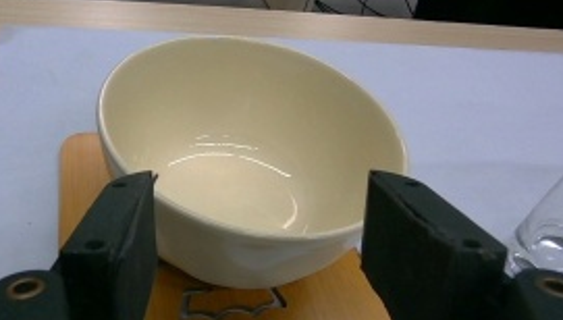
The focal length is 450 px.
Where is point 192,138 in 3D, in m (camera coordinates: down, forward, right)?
(-0.011, 0.225, -0.045)

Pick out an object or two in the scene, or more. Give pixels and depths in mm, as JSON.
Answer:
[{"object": "cream bowl", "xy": [248, 158], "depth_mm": 237}]

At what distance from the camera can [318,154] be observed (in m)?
0.23

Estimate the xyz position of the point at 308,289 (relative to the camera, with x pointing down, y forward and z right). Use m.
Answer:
(0.058, 0.203, 0.011)

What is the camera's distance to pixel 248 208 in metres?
0.22

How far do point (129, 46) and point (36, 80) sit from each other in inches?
3.00

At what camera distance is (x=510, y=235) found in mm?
271

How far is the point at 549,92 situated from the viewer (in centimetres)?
43.3

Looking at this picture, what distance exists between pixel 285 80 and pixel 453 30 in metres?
0.39

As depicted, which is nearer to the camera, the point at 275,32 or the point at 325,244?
the point at 325,244

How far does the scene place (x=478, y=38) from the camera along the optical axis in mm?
549

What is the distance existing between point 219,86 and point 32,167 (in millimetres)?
104

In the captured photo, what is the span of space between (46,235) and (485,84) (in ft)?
1.22

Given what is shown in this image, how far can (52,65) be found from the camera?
0.918ft

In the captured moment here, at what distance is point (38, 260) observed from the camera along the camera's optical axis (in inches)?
7.03

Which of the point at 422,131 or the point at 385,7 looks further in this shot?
the point at 385,7

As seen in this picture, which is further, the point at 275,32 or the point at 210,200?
the point at 275,32

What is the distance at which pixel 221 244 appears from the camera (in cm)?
13.8
